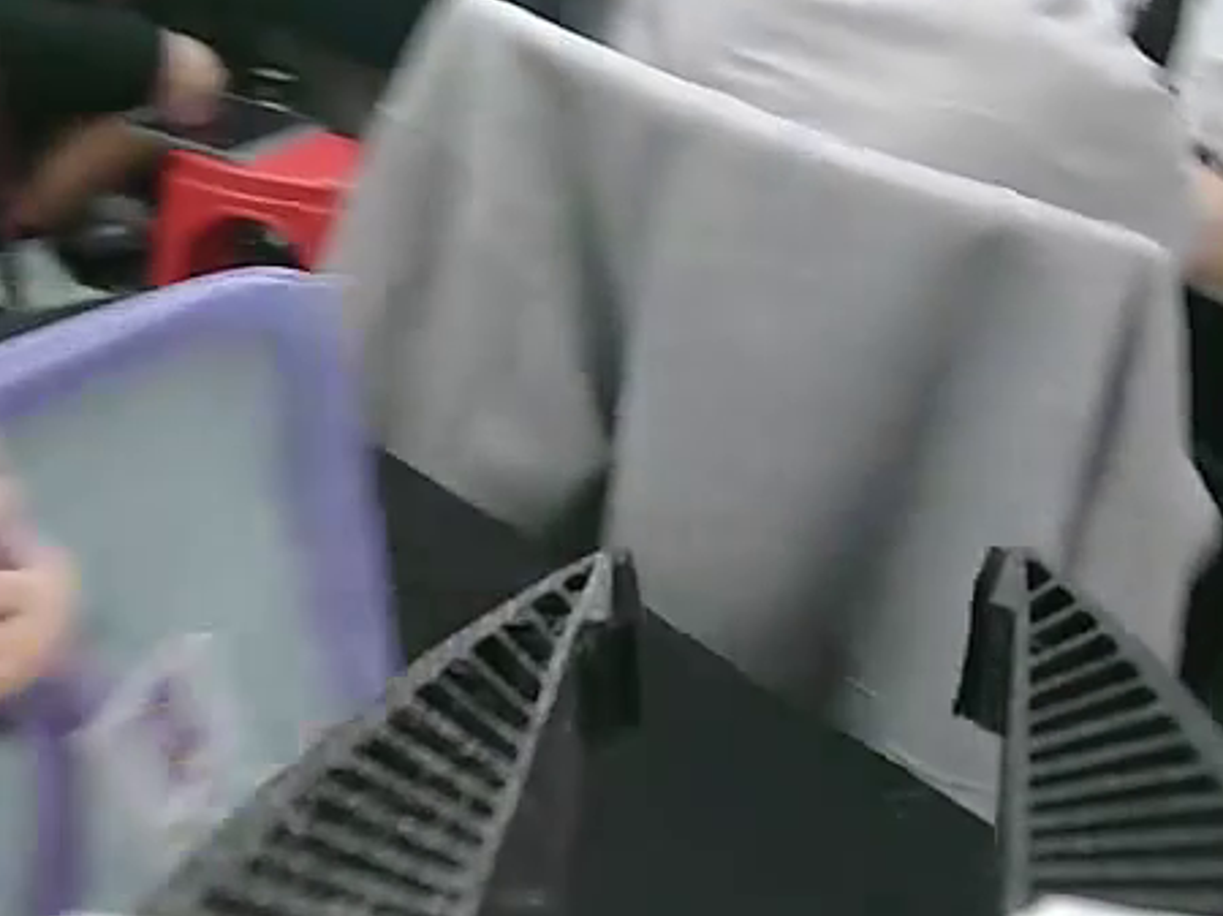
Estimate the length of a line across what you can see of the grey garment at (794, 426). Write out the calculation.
Real size ≈ 57.9 cm
Edge pixels: (330, 258), (1191, 571)
Size in the image = √((1191 - 330)² + (571 - 258)²) = 916 px
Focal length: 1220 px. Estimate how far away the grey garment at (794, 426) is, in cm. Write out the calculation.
Depth = focal length · real size / size in the image = 1220 · 57.9 / 916 = 77.1 cm
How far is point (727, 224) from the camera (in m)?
0.71
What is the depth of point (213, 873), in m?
0.09
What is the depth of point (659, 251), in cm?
74.3
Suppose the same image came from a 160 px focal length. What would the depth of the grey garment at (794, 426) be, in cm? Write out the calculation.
Depth = focal length · real size / size in the image = 160 · 57.9 / 916 = 10.1 cm
